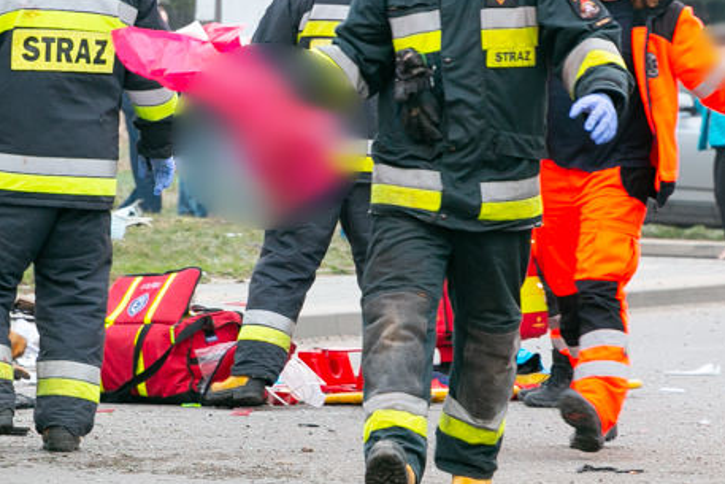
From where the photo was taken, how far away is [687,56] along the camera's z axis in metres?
14.6

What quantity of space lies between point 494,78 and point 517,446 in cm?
388

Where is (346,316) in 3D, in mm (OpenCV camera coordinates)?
(-86, 403, 22448)

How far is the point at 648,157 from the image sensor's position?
566 inches

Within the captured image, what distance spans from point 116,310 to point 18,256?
315 cm

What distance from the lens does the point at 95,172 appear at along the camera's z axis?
13.9m

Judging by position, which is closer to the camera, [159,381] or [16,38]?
[16,38]

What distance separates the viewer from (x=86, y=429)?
13.8 metres

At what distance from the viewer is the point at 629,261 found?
1431 centimetres

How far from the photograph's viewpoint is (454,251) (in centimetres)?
1155

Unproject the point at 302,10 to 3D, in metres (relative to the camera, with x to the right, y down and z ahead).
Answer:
(-0.24, -0.91, 16.35)

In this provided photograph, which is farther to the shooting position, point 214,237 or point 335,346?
point 214,237

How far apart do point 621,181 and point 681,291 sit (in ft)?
43.1

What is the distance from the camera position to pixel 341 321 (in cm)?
2239

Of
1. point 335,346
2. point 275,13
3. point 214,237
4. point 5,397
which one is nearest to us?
point 5,397

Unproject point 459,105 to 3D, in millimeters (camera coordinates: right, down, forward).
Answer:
(262, -369, 11237)

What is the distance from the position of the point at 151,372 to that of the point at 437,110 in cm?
552

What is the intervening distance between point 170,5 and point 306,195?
6192 cm

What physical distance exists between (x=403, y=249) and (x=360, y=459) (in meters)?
2.79

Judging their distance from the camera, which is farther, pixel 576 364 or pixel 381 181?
pixel 576 364

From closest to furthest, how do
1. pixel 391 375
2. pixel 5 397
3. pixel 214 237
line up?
1. pixel 391 375
2. pixel 5 397
3. pixel 214 237

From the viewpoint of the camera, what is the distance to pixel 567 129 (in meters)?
14.4

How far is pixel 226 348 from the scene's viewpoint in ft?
55.2
